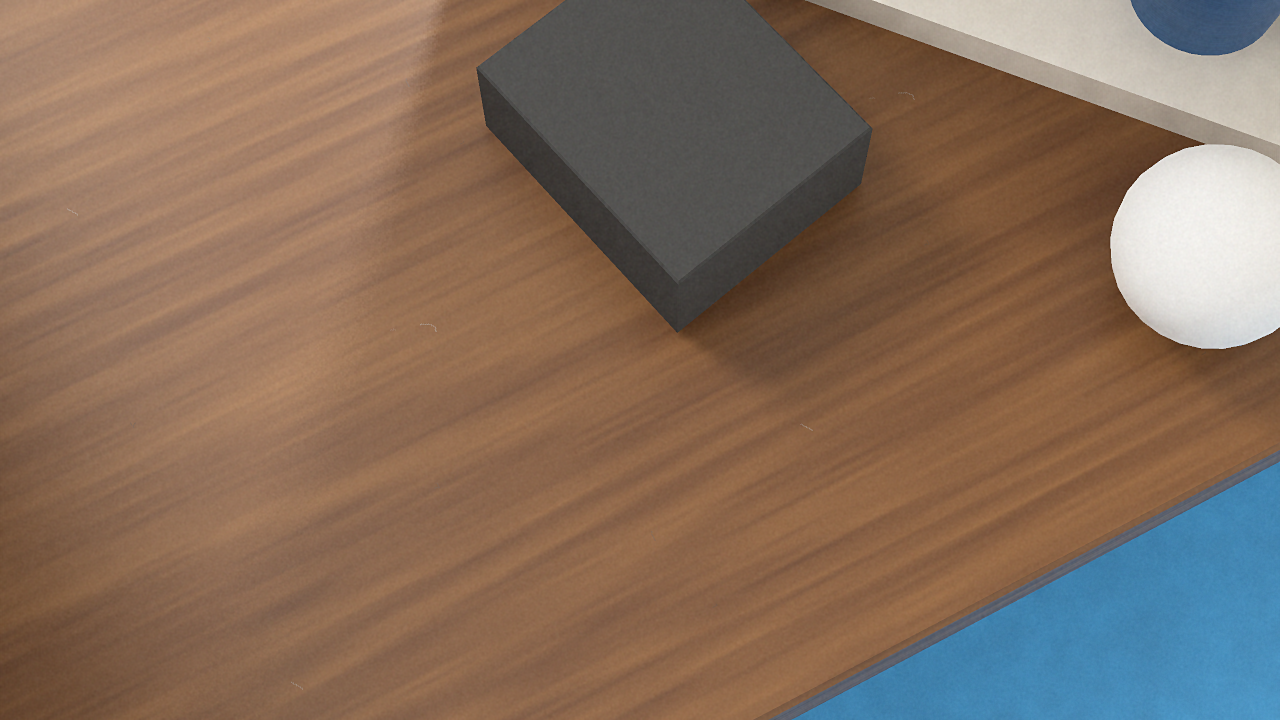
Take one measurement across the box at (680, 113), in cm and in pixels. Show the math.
True size ≈ 9.3 cm
Endpoints: (570, 215), (773, 28)
Size in pixels = √((773 − 570)² + (215 − 28)²) = 276 px
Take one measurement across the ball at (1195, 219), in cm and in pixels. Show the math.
True size ≈ 6.4 cm
Endpoints: (1195, 147), (1195, 346)
Size in pixels = 346 − 147 = 199 px
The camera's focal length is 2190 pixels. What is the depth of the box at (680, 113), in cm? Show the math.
Depth = focal length × true size ÷ size in pixels = 2190 × 9.3 ÷ 276 = 73.8 cm
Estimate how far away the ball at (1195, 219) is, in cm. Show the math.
Depth = focal length × true size ÷ size in pixels = 2190 × 6.4 ÷ 199 = 70.4 cm
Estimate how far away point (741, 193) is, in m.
0.710
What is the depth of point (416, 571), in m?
0.716
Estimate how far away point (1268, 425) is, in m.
0.731
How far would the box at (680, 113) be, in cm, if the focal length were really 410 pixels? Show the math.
Depth = focal length × true size ÷ size in pixels = 410 × 9.3 ÷ 276 = 13.8 cm
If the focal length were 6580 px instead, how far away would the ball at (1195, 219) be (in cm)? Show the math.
Depth = focal length × true size ÷ size in pixels = 6580 × 6.4 ÷ 199 = 211.6 cm
